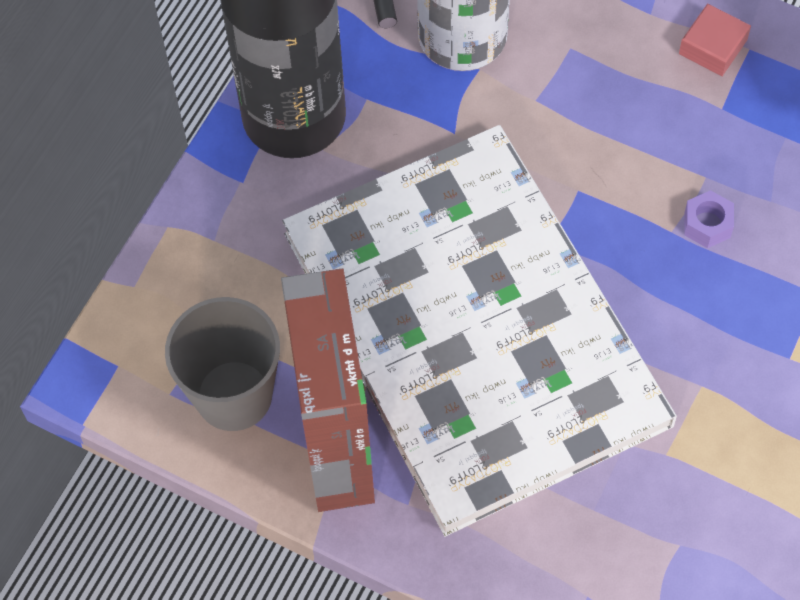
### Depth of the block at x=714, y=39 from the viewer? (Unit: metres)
1.35 metres

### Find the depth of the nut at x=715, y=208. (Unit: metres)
1.31 metres

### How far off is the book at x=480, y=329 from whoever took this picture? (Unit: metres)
1.26 metres

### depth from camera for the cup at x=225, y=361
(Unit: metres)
1.27 metres

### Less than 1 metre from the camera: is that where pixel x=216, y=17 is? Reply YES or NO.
NO

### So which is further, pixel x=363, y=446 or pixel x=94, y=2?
pixel x=94, y=2

